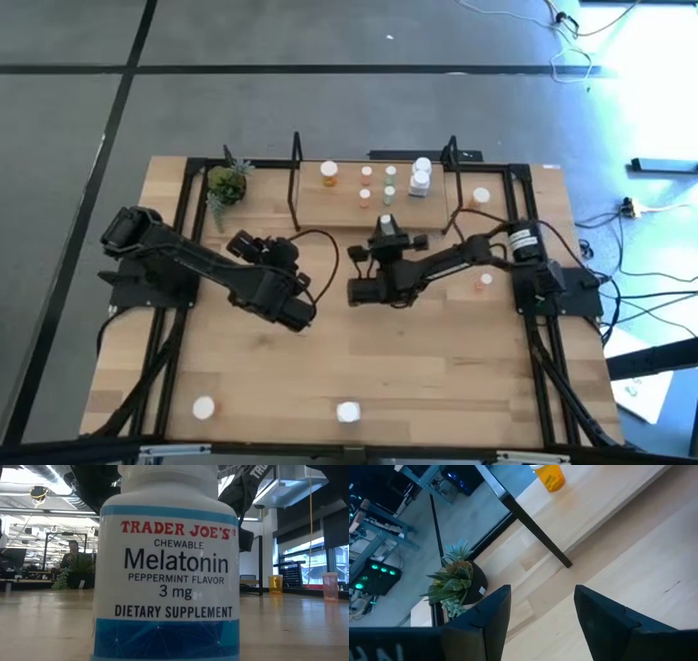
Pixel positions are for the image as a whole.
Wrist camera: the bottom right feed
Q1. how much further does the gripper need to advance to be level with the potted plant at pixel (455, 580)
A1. 20.1 cm.

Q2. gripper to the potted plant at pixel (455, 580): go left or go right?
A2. Left.

